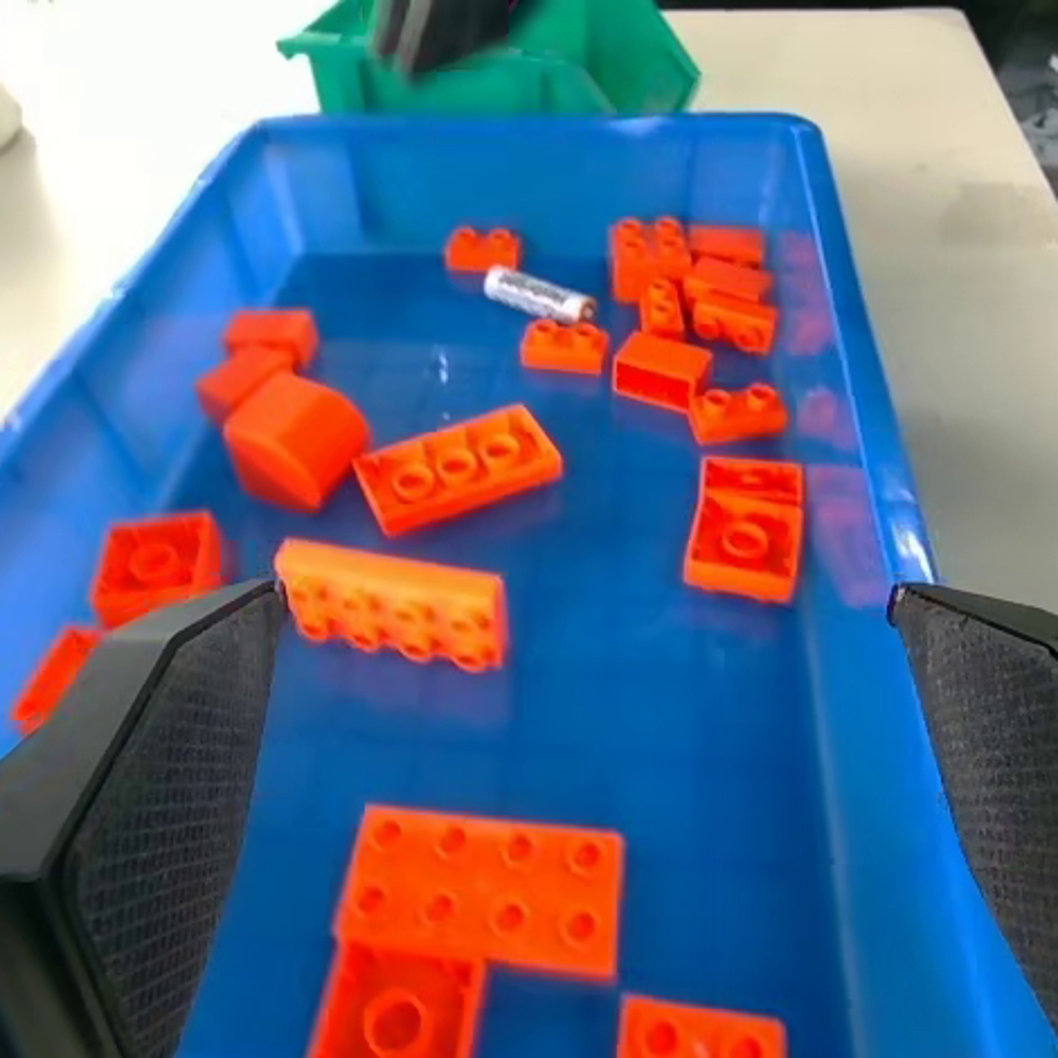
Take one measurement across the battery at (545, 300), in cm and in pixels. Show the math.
Physical size ~ 4.5 cm
Edge pixels: (485, 278), (593, 318)
Size in pixels = sqrt((593 - 485)**2 + (318 - 278)**2) = 115 px
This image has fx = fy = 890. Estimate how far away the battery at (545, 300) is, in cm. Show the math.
Depth = focal length * physical size / size in pixels = 890 * 4.5 / 115 = 34.8 cm
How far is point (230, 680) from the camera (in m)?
0.085
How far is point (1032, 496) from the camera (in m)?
0.275
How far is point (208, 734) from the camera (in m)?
0.078
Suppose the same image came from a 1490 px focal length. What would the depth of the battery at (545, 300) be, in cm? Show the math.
Depth = focal length * physical size / size in pixels = 1490 * 4.5 / 115 = 58.3 cm
